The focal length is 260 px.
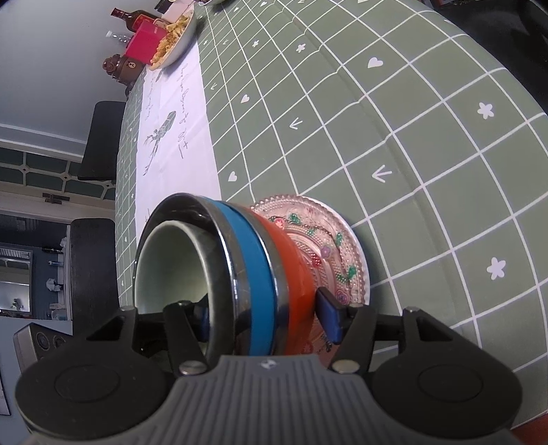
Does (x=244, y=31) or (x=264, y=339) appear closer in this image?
(x=264, y=339)

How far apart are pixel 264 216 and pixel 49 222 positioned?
2.229m

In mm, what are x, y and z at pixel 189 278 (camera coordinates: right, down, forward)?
(-58, 38, 171)

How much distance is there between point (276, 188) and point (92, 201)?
2144 mm

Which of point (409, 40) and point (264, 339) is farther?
point (409, 40)

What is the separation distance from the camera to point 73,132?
40.69 inches

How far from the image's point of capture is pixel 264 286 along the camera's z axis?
0.333ft

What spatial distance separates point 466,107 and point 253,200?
216 millimetres

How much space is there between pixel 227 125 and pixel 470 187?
0.287m

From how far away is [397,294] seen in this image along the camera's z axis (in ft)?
0.524

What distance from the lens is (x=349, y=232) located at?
0.167m

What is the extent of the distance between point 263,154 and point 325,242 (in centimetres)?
12.9

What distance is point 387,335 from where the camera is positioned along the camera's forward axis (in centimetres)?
9.0

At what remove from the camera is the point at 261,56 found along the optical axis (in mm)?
300

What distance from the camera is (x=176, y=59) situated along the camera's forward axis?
514 mm

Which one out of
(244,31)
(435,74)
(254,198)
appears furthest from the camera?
(244,31)

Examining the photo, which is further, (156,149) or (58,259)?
(58,259)

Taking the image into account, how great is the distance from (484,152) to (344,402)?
17.4 cm

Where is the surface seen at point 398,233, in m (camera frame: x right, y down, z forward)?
(0.086, 0.007, 0.166)

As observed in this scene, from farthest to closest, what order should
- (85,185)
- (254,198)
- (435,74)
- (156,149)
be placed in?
(85,185) > (156,149) > (254,198) > (435,74)

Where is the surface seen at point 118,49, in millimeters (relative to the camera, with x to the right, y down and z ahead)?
(-644, -730, 761)

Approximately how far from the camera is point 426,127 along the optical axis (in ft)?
0.515

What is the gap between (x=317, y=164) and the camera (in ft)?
0.722
